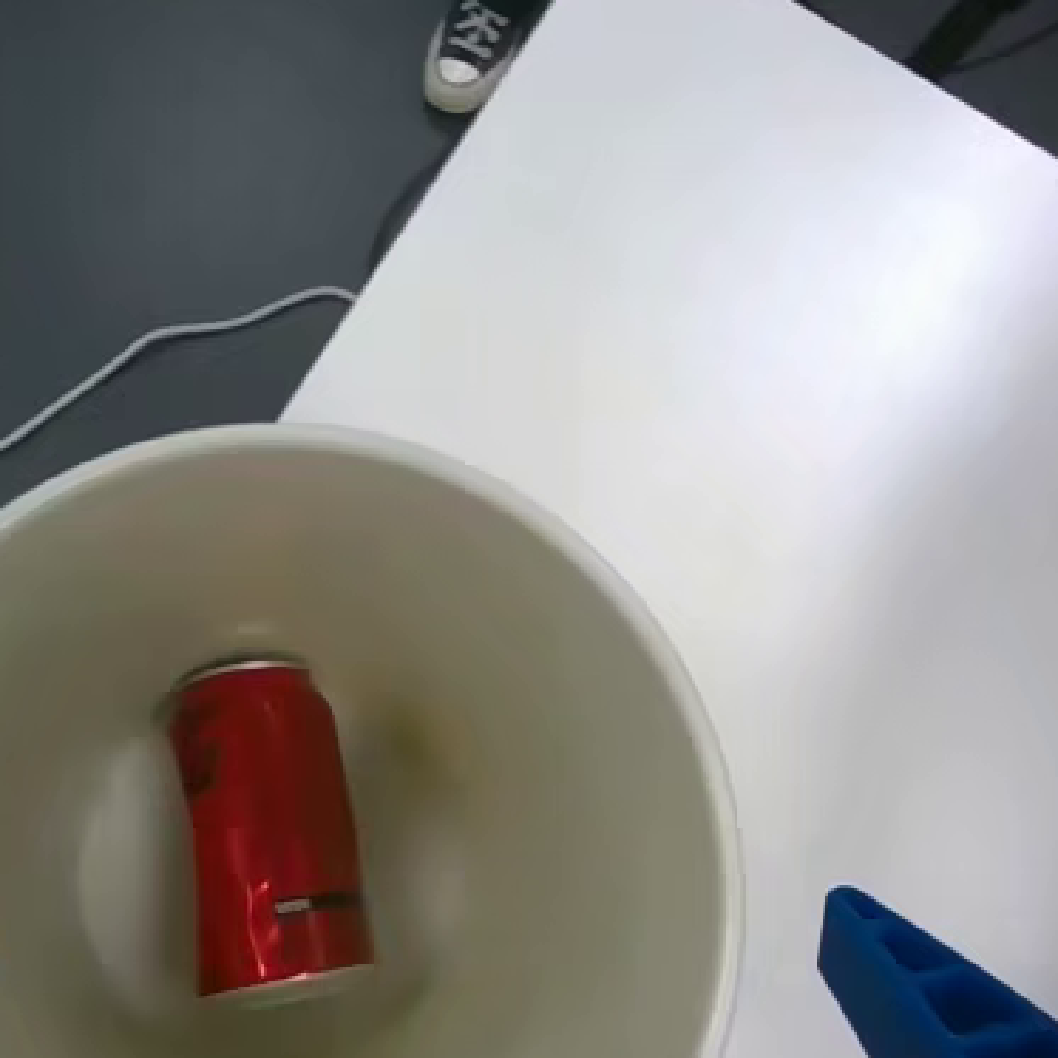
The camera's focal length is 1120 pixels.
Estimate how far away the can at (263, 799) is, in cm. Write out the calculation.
Actual size ≈ 12.5 cm
Opposite edges: (246, 658), (289, 998)
Size in pixels = √((289 − 246)² + (998 − 658)²) = 343 px
Depth = focal length × actual size / size in pixels = 1120 × 12.5 / 343 = 40.8 cm
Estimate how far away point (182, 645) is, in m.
0.396
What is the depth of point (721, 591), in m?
0.533
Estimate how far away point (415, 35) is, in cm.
147.3
